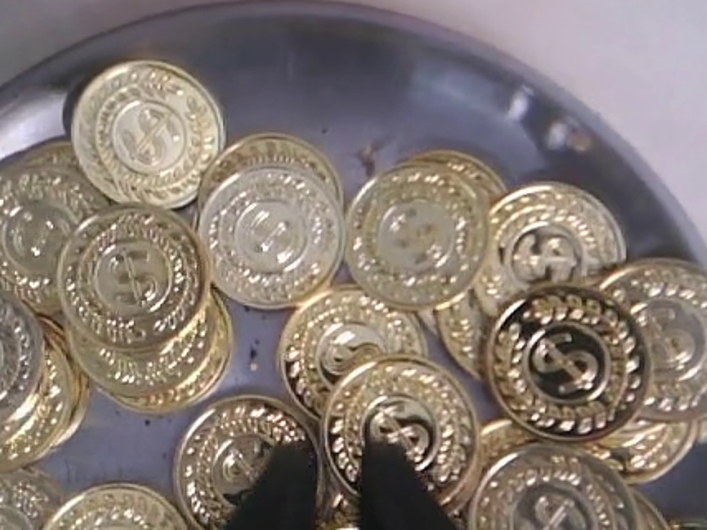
Prompt: For this image, determine the depth of the surface at (x=334, y=476). I need it in inches. Return JSON.
Response: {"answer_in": 7.0}

Prompt: Tell me the distance from the camera to the surface at (x=132, y=113). I need it in inches. Return JSON.
Response: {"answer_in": 7.3}

Prompt: In this picture, how far from the camera is the surface at (x=311, y=185) in inches? Return JSON.
Response: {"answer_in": 7.4}

Prompt: Distance of the surface at (x=334, y=476) relative to the surface at (x=71, y=435) in inches? Return JSON.
Response: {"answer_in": 2.4}

Prompt: What's the distance from my viewpoint to the surface at (x=270, y=104) in inches? Return JSON.
Response: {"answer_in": 7.6}

Prompt: distance camera the surface at (x=71, y=435)
I need it in inches. Return JSON.
Response: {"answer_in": 7.3}

